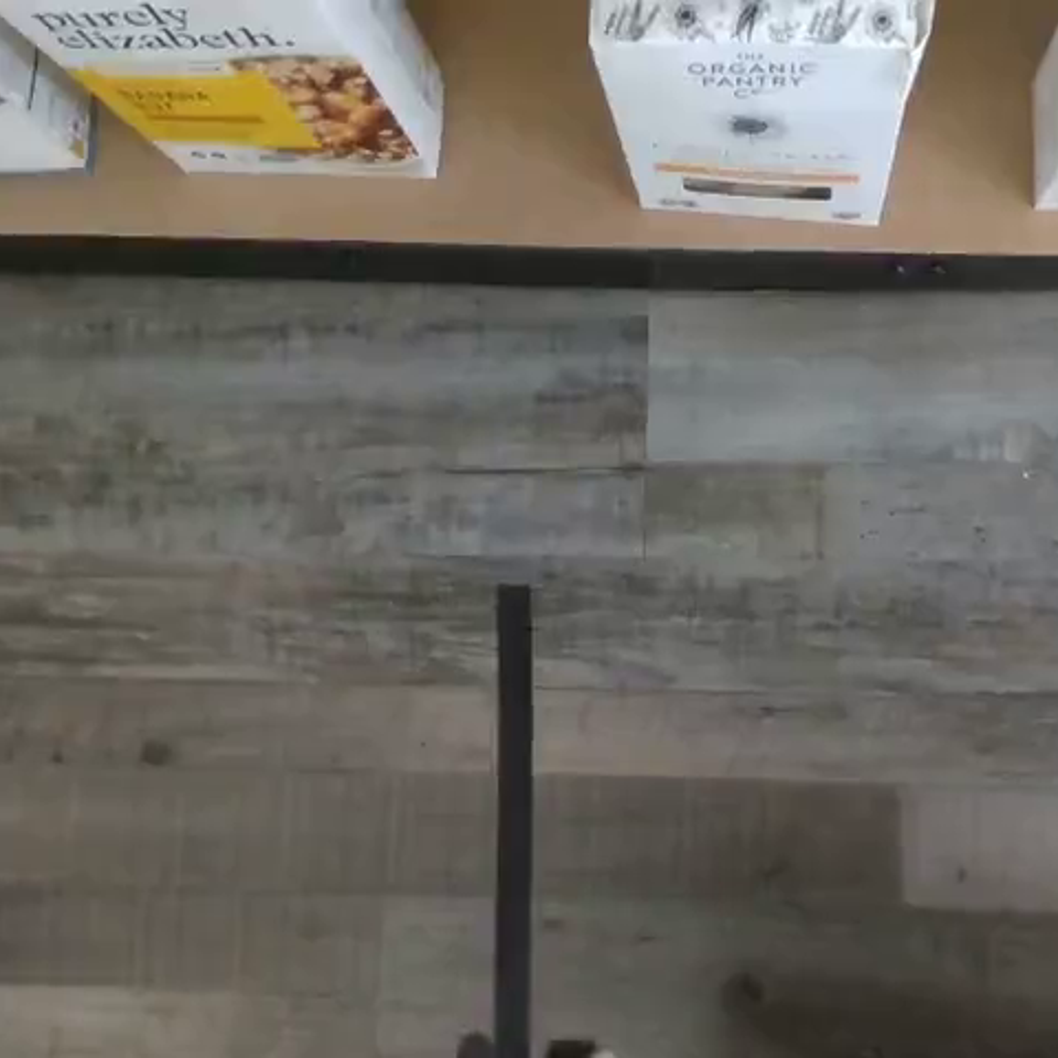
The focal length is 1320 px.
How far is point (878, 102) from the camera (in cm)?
52.5
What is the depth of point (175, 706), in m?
0.74
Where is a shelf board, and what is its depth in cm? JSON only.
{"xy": [534, 166], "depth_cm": 67.4}
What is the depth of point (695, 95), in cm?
52.7
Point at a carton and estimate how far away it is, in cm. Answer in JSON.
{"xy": [754, 109], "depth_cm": 53.5}
